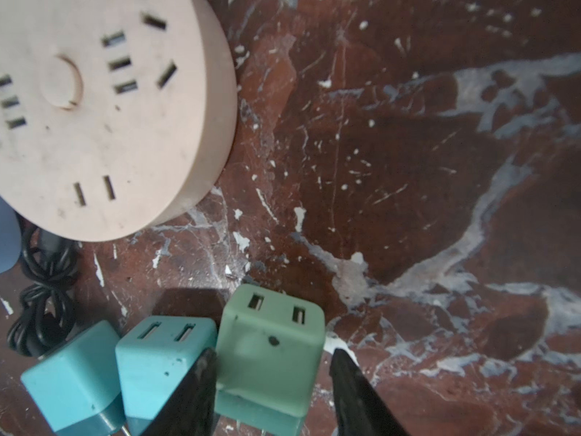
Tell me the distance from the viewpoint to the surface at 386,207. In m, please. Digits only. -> 0.101
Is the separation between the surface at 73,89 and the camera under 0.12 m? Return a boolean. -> True
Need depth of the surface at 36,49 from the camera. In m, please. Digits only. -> 0.073
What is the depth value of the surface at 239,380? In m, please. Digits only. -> 0.091
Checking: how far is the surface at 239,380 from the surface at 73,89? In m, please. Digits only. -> 0.110
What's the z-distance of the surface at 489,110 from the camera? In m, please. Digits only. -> 0.091
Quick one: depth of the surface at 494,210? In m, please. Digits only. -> 0.098
